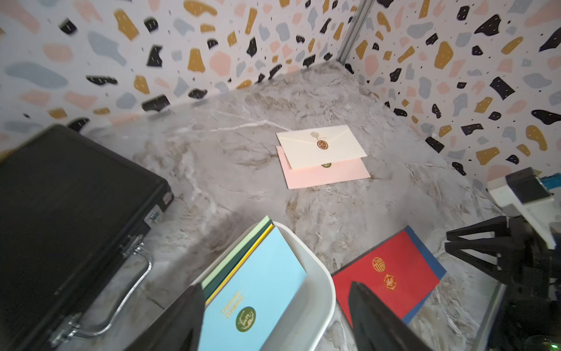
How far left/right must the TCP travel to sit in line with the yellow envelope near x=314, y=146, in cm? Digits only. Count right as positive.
+9.5
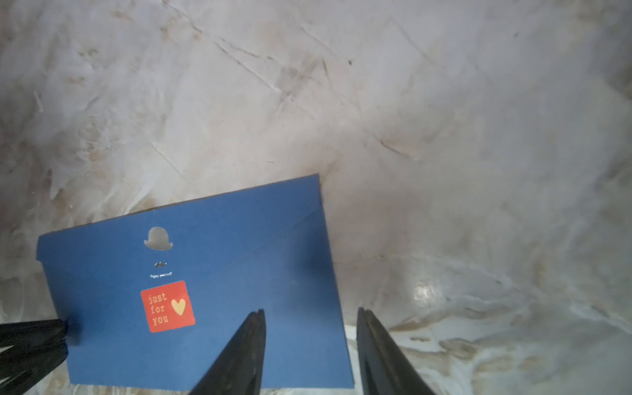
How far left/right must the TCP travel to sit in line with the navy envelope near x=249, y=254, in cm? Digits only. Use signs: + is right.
-3.7
